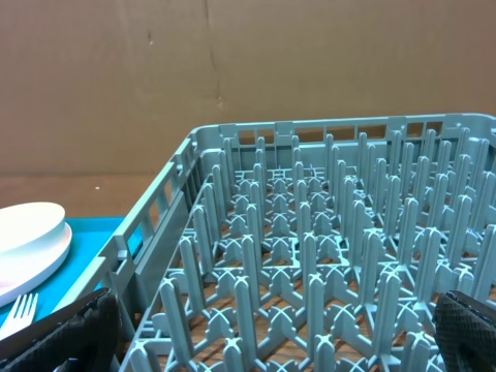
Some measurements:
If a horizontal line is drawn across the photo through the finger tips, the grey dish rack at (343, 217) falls above it.
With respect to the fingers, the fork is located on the left.
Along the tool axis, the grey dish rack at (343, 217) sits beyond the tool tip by 288 mm.
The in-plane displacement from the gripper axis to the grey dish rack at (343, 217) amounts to 80 mm right and 138 mm down.
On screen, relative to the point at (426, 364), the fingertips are higher.
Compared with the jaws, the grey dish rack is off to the right.
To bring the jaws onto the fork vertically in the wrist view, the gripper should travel 180 mm down.
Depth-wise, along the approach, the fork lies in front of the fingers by 162 mm.
